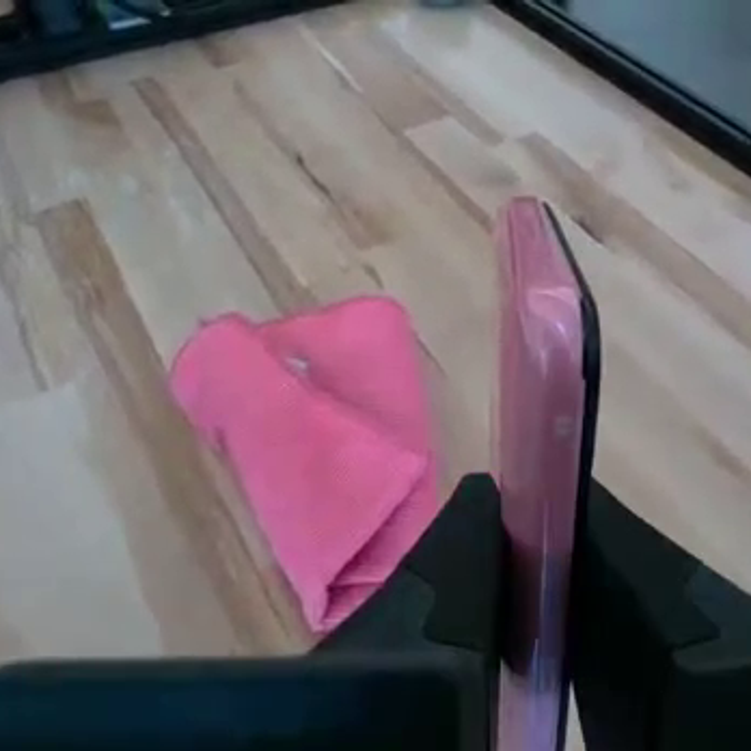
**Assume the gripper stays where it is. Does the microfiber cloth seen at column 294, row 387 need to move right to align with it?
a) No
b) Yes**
b

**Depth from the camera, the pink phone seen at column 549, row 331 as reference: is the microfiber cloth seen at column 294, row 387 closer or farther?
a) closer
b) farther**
b

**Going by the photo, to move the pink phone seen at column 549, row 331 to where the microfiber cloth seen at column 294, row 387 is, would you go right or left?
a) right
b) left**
b

